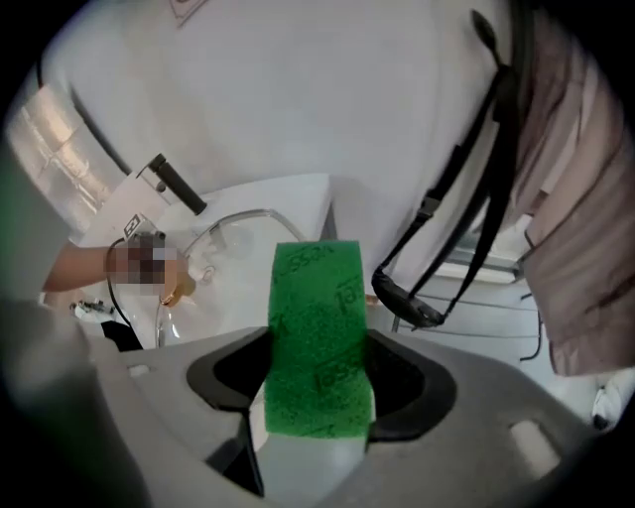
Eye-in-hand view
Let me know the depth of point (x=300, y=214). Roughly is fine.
around 22 centimeters
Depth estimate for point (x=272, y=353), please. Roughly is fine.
around 10 centimeters
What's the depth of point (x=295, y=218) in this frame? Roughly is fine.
around 22 centimeters
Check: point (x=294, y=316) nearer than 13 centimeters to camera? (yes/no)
yes
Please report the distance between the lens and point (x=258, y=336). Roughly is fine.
around 9 centimeters
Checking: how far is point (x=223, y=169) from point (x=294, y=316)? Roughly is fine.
around 37 centimeters
